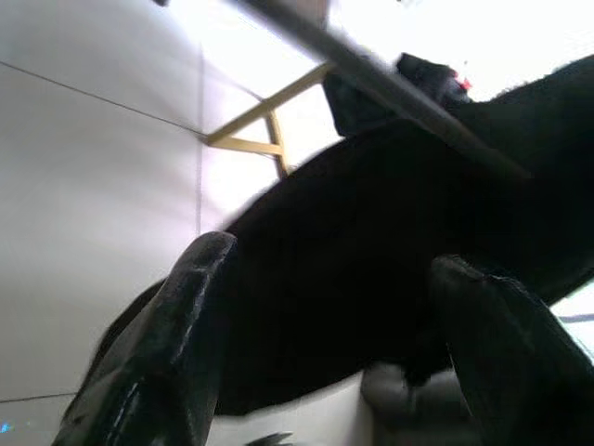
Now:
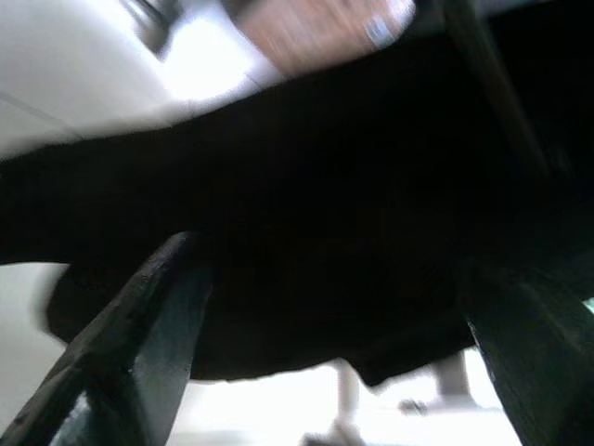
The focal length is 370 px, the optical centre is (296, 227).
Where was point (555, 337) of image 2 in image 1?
on the gripper
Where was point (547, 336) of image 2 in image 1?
on the gripper
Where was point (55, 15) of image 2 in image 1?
out of view
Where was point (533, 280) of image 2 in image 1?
on the gripper
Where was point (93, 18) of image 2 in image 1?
out of view
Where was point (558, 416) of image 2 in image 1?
on the gripper
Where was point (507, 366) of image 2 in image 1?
on the gripper
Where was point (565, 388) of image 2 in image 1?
on the gripper
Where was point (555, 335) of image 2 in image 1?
on the gripper
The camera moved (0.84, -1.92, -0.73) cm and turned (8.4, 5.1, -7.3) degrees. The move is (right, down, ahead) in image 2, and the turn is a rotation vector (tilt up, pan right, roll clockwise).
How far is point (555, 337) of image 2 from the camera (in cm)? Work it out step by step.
Match in image 1: it moves with the camera, so can't triangulate
Depth by eye ≈ 6.5 cm
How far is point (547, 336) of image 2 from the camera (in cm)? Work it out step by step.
Match in image 1: it moves with the camera, so can't triangulate
Depth by eye ≈ 6.7 cm
